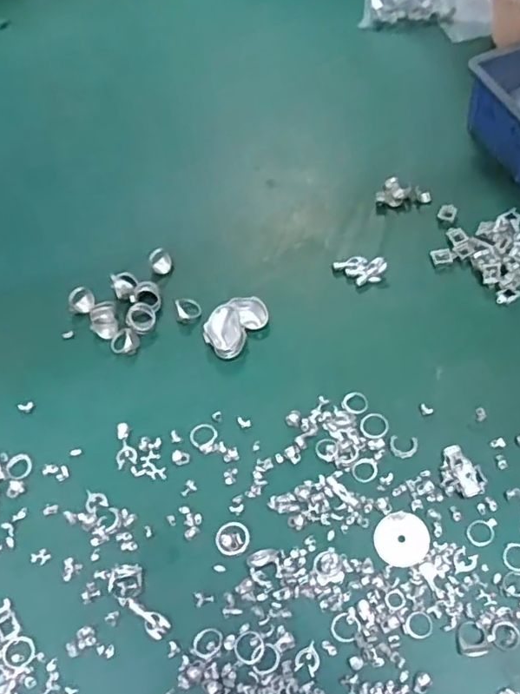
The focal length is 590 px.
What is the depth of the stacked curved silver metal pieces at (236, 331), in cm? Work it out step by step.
Edges: (261, 299), (211, 350)
Real size ≈ 6.6 cm
Apparent size = √((261 − 211)² + (350 − 299)²) = 71 px
Depth = focal length × real size ÷ apparent size = 590 × 6.6 ÷ 71 = 54.8 cm
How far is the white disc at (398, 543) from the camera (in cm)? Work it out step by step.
Edges: (372, 540), (431, 540)
Real size ≈ 4.6 cm
Apparent size = 431 − 372 = 59 px
Depth = focal length × real size ÷ apparent size = 590 × 4.6 ÷ 59 = 46.0 cm
